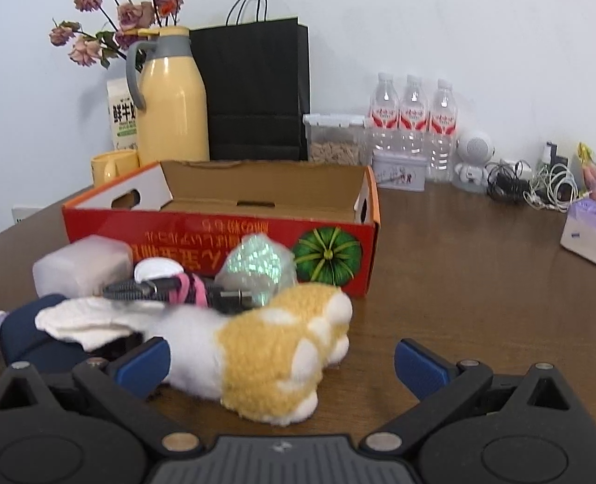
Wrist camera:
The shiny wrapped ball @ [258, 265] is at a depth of 233 mm.
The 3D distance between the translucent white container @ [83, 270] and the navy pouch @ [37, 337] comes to 81 mm.
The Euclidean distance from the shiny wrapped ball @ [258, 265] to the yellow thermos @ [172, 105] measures 453 mm.
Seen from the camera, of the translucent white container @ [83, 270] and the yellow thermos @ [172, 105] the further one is the yellow thermos.
